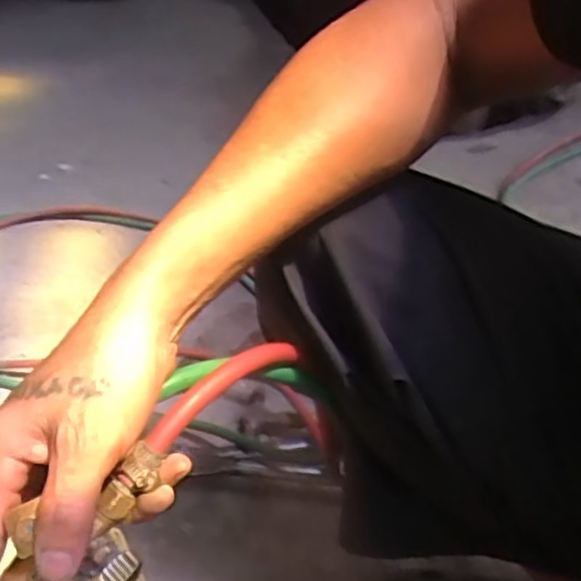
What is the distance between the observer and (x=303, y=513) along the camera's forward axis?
704 mm

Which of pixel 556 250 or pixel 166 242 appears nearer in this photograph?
pixel 166 242

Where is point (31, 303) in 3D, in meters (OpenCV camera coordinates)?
(-0.392, 0.018, 0.976)

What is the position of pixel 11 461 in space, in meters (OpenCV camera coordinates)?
(-0.123, 0.075, 0.278)

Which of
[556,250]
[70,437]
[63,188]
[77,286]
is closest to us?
[70,437]

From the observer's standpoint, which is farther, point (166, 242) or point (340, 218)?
point (340, 218)

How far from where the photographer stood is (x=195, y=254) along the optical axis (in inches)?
12.52

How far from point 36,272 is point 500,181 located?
775mm

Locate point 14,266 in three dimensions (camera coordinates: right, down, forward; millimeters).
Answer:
(-442, -40, 1034)

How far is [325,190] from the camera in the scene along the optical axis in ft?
1.155

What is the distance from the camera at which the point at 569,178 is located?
3.864ft

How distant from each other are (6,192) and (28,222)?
206 millimetres

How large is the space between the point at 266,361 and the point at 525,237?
20.0cm

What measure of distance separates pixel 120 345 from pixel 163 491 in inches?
3.06

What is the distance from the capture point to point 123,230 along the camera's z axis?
3.779 ft

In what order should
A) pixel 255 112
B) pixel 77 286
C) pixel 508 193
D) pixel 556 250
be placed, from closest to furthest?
pixel 255 112 < pixel 556 250 < pixel 77 286 < pixel 508 193

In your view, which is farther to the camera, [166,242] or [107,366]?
[166,242]

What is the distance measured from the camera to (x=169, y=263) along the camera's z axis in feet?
1.024

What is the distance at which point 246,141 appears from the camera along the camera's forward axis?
34.7cm

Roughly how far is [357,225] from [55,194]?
1.067m

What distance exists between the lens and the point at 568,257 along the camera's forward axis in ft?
1.519

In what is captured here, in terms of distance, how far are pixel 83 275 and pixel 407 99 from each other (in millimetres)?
776

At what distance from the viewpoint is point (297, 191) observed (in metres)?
0.344
